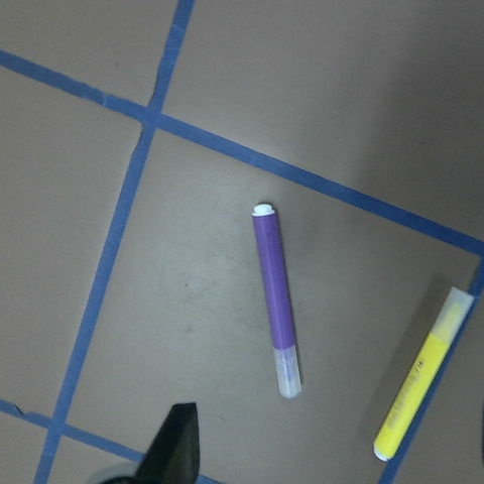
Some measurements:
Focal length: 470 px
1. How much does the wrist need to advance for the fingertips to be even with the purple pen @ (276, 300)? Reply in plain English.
The forward distance from the fingertips along the approach axis to the purple pen @ (276, 300) is 15.4 cm.
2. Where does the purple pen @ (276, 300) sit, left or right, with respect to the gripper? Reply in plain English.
Compared with the jaws, the purple pen @ (276, 300) is off to the left.
